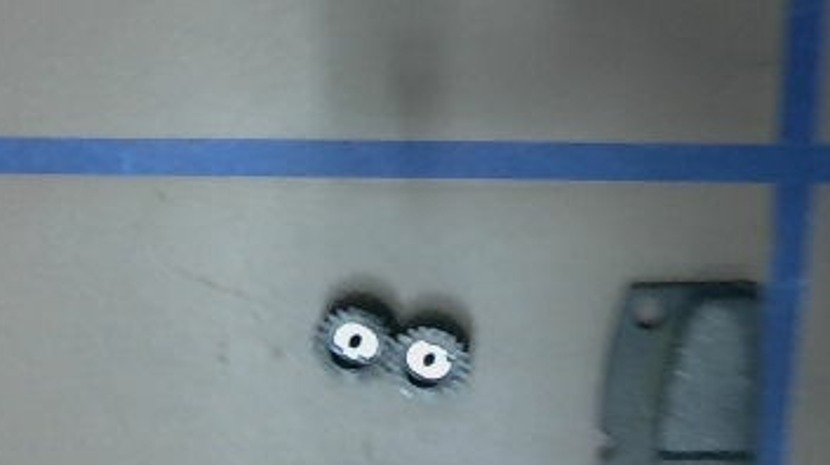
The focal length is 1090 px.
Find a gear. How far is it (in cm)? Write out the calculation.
Pixel: (429, 351)
Opposite edges: (398, 356), (469, 356)
Apparent size = 469 - 398 = 71 px
Physical size ≈ 1.9 cm
Distance from the camera = focal length × physical size / apparent size = 1090 × 1.9 / 71 = 29.2 cm
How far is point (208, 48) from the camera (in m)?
0.276
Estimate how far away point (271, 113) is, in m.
0.279
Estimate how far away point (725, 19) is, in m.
0.267
